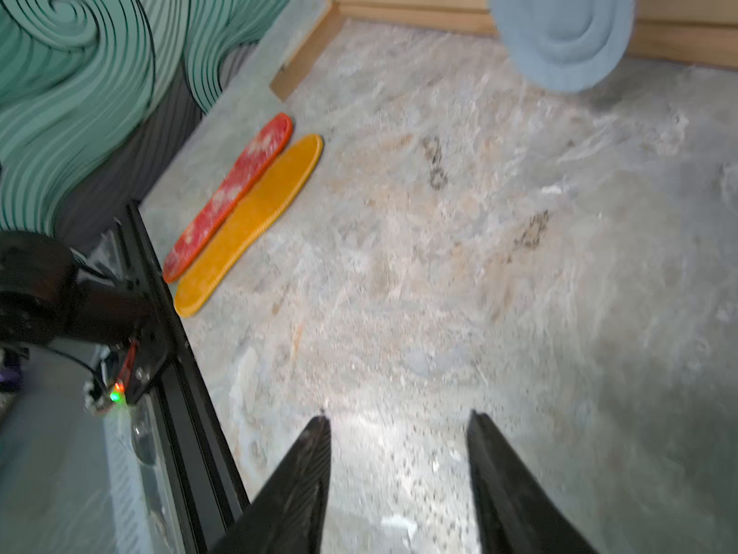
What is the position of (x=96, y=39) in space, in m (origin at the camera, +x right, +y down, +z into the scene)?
(-0.418, -0.342, 0.514)

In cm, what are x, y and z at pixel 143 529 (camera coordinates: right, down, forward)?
(-18.4, 19.3, 27.4)

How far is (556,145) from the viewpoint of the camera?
19.5 centimetres

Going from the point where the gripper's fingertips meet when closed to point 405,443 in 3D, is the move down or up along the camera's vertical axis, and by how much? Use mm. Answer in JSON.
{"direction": "down", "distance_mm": 40}

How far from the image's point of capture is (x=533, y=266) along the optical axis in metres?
0.176

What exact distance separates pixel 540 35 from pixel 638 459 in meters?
0.198

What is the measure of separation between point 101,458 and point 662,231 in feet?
1.655

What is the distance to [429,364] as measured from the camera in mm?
189

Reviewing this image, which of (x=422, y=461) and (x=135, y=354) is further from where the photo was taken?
(x=135, y=354)

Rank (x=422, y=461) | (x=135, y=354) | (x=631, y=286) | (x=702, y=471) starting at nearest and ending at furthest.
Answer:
(x=702, y=471) → (x=631, y=286) → (x=422, y=461) → (x=135, y=354)

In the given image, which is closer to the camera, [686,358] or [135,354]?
[686,358]

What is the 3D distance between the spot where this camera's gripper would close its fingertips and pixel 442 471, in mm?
89

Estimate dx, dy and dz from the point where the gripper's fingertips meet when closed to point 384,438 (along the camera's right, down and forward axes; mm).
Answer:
(2, 41, 93)

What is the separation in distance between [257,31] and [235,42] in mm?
47

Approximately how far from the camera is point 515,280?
17.8cm

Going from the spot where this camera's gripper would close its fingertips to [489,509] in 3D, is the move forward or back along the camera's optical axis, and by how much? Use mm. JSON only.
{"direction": "back", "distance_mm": 19}

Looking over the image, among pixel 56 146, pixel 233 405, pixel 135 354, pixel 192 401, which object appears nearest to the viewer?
pixel 233 405

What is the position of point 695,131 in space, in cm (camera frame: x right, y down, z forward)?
(17.8, -7.4, 15.4)

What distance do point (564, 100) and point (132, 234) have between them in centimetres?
59.4

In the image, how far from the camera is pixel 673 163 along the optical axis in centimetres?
15.5

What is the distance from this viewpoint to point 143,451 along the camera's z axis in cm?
31.0

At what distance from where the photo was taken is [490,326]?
0.582 ft

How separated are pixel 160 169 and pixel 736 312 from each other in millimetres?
793

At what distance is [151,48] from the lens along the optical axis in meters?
0.549

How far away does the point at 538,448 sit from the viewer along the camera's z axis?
14.5 centimetres

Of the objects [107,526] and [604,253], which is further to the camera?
[107,526]
